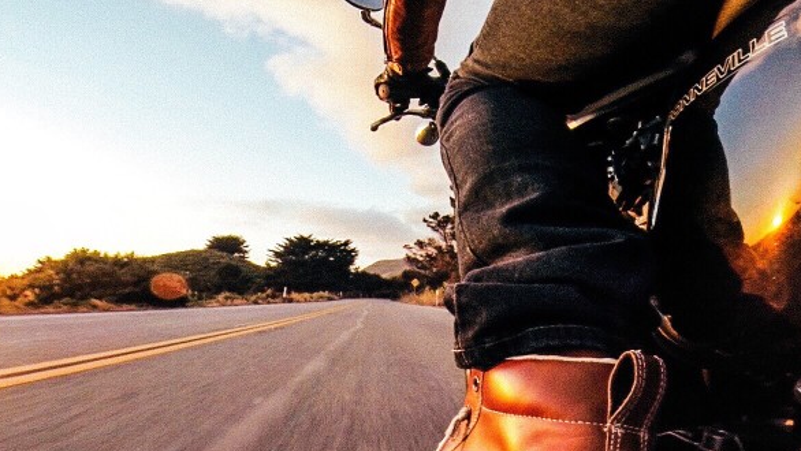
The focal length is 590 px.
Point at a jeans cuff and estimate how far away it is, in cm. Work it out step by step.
Pixel: (539, 345)
Endpoints: (455, 354), (626, 340)
Apparent size = sqrt((626 - 455)**2 + (354 - 340)**2) = 172 px
Physical size ~ 17.9 cm
Depth = focal length * physical size / apparent size = 590 * 17.9 / 172 = 61.4 cm
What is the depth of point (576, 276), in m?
0.619
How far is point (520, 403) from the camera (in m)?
0.614
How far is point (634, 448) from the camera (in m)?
0.551
